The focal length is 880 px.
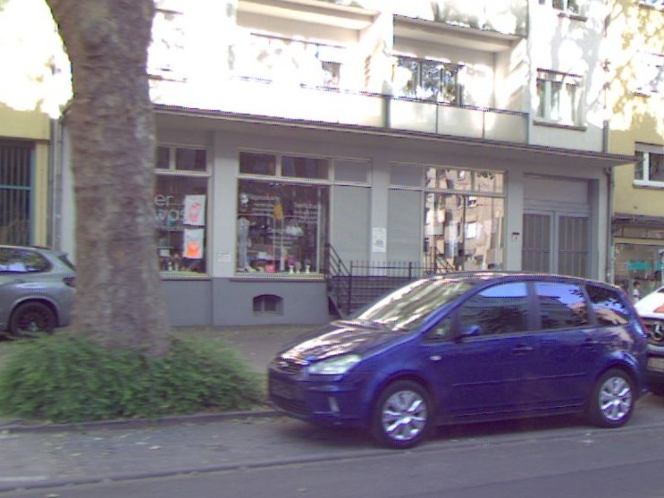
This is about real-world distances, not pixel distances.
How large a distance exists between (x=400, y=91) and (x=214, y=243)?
7.65m

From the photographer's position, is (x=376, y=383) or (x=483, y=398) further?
(x=483, y=398)

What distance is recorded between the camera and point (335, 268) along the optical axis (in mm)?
22303

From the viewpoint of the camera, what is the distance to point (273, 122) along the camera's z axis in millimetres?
20830

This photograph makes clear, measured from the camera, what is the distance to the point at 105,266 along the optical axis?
9.33m

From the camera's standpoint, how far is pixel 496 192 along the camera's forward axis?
25.0m

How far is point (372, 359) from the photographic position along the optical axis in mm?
7979

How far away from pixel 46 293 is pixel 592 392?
35.6ft

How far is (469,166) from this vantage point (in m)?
24.3

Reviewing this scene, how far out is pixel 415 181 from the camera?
23.5 meters

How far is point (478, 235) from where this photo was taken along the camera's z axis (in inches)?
1019

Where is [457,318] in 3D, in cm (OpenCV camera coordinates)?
(119, 63, 827)

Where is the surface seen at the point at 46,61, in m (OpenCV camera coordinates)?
(-6.18, -3.92, 19.61)

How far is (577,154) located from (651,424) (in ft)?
54.5

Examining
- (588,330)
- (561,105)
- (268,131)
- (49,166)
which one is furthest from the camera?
(561,105)

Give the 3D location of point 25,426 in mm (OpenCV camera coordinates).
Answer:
(-2890, 1623, 8424)

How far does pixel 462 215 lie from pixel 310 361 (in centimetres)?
1935

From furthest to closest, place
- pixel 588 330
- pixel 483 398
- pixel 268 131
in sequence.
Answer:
pixel 268 131
pixel 588 330
pixel 483 398

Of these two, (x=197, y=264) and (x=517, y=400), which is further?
(x=197, y=264)

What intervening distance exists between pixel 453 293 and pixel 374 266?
1437cm

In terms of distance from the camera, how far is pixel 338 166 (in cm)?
2255

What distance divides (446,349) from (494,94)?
60.9 ft

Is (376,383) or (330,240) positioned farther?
(330,240)
